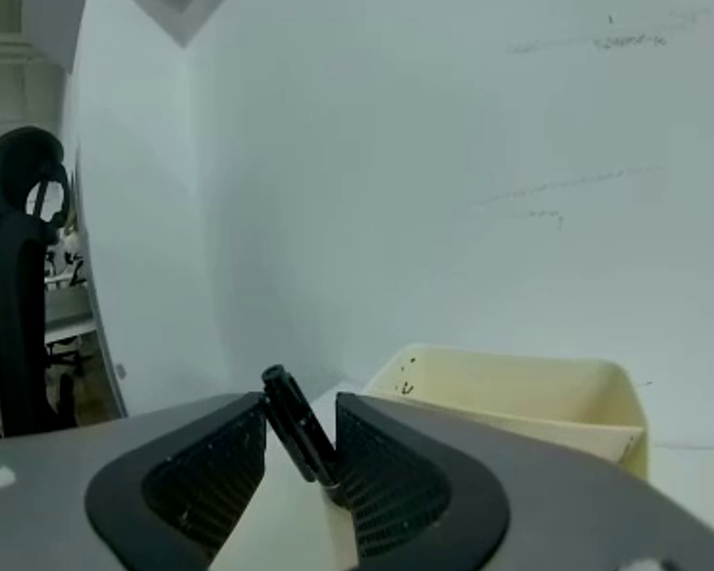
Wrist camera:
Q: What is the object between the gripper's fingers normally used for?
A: Writing or drawing
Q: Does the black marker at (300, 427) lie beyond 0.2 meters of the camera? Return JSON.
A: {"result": false}
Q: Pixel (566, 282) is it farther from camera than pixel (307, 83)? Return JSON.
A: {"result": false}
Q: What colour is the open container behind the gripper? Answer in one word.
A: Cream
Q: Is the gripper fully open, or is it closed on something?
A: The gripper is closed on an object held between its fingers.
